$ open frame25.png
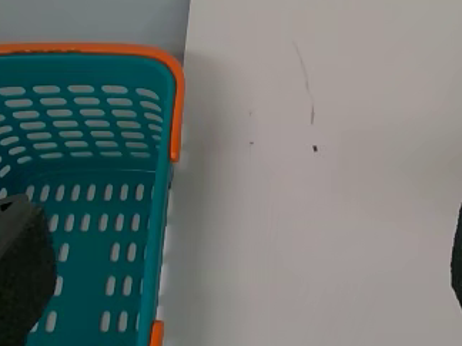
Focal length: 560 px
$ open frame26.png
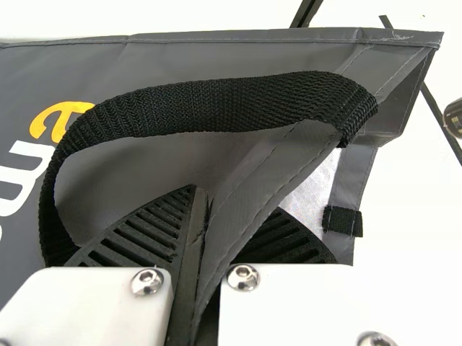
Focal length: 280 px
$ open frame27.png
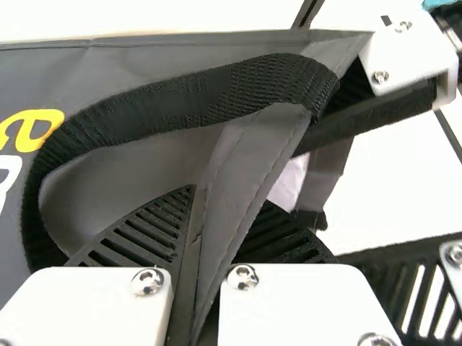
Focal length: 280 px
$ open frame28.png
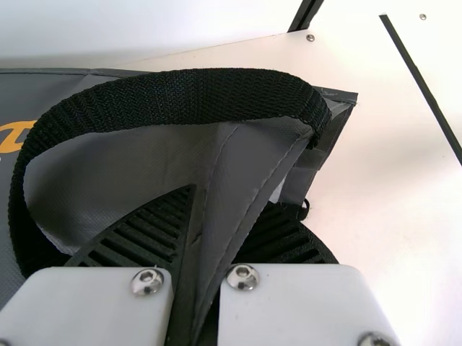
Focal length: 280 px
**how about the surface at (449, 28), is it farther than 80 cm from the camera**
No

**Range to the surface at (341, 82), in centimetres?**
45.8 cm

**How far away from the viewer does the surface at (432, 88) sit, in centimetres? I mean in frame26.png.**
49.2 cm

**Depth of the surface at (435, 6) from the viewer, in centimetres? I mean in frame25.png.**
55.8 cm

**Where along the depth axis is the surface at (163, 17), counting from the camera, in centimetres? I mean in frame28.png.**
34.6 cm

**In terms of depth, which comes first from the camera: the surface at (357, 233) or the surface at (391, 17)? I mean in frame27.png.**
The surface at (357, 233)

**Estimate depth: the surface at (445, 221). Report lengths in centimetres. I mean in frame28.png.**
42.6 cm

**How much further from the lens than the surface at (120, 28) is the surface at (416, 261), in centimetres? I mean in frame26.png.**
6.6 cm

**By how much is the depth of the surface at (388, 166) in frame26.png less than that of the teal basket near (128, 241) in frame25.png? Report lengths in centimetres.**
12.5 cm

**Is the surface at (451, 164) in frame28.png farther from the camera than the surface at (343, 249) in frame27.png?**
Yes

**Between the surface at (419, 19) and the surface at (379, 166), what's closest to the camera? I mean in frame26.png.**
The surface at (379, 166)

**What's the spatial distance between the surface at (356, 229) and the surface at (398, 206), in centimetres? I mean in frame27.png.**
8.3 cm

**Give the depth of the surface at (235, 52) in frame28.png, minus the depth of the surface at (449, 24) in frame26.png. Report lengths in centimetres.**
-10.9 cm

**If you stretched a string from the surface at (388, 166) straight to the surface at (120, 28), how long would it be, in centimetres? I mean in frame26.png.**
42.3 cm

